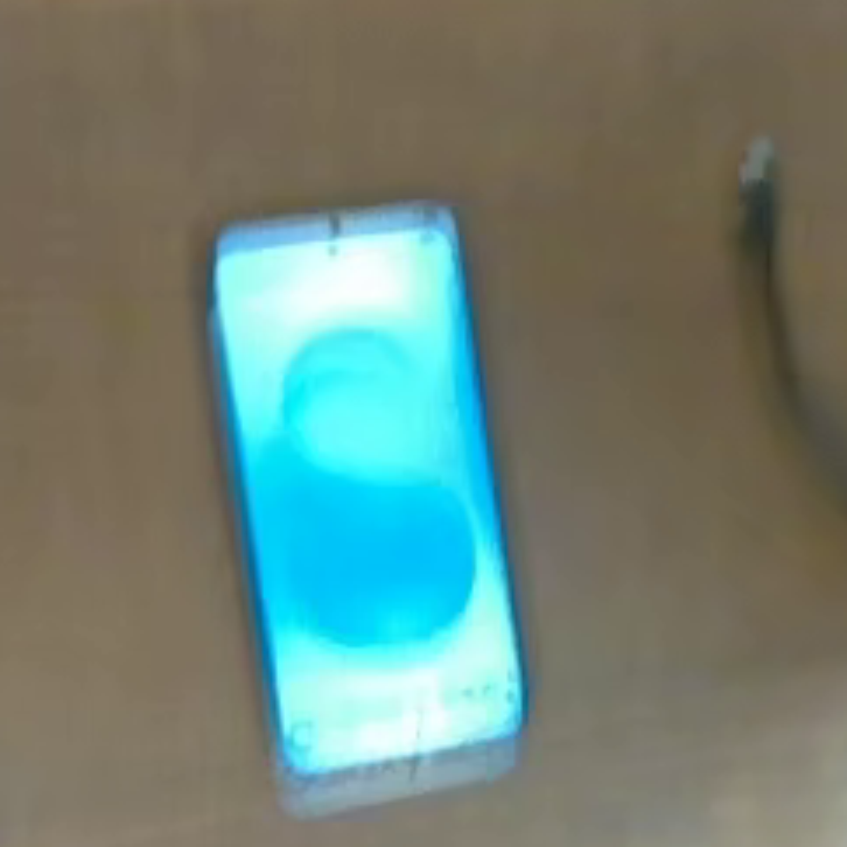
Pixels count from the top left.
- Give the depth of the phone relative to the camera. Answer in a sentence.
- Looking through the camera, the phone is about 345 mm away.
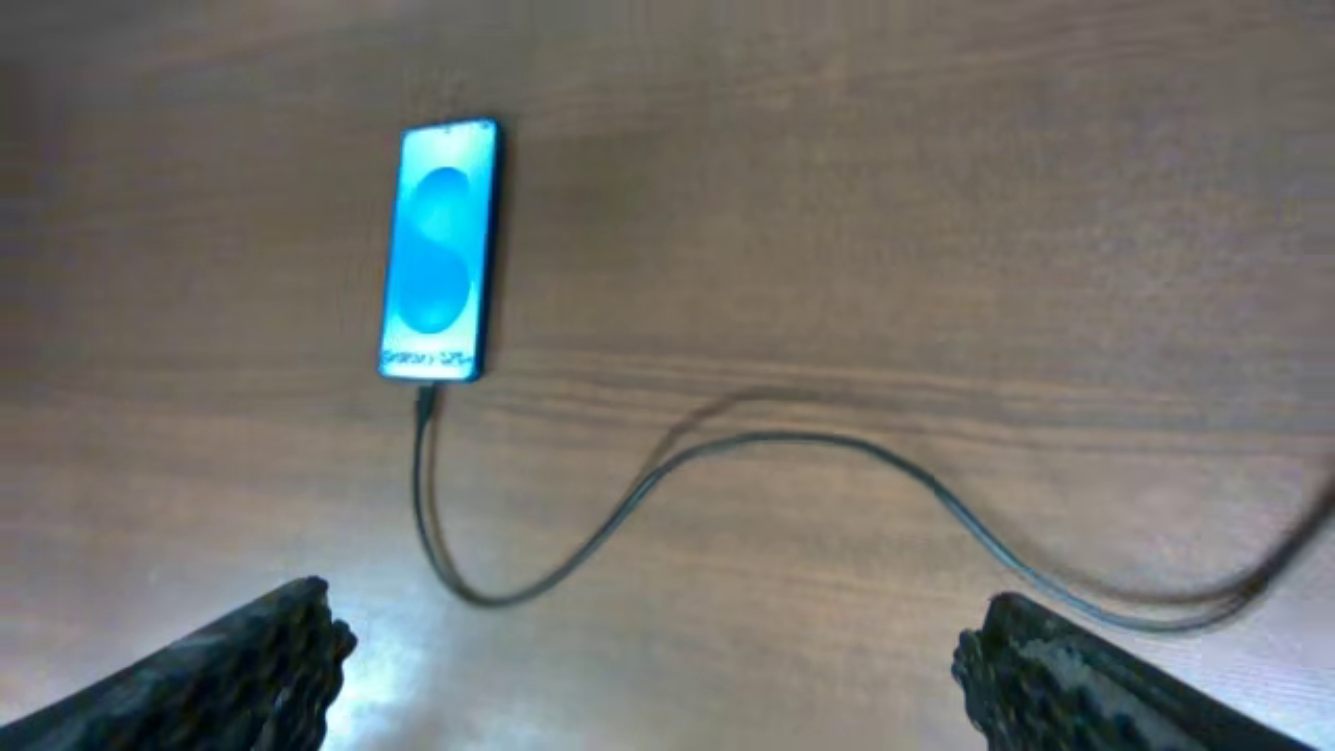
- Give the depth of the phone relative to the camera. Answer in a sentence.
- Looking through the camera, the phone is about 405 mm away.
